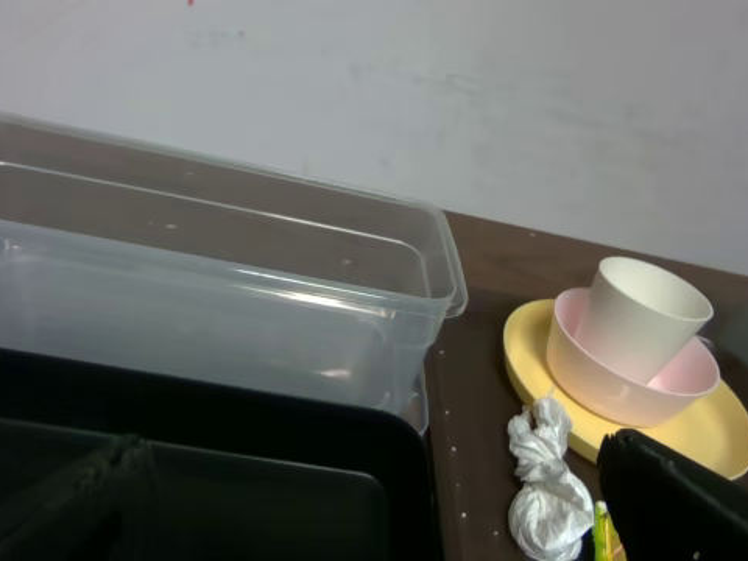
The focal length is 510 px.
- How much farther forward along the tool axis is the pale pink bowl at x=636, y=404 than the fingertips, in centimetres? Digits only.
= 19.5
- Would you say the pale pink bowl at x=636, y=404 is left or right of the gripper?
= right
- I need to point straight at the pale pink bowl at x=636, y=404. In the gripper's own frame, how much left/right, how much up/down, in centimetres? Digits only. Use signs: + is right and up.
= 17.4, -14.9
